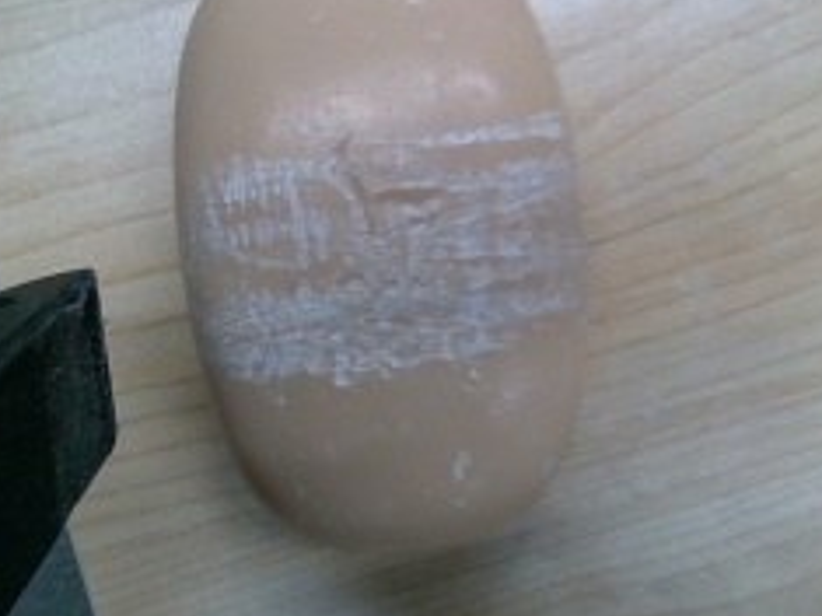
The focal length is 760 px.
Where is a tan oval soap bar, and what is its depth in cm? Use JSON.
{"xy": [383, 239], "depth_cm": 10.0}
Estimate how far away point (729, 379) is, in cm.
13.1
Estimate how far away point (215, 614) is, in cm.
13.4
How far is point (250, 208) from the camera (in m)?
0.100
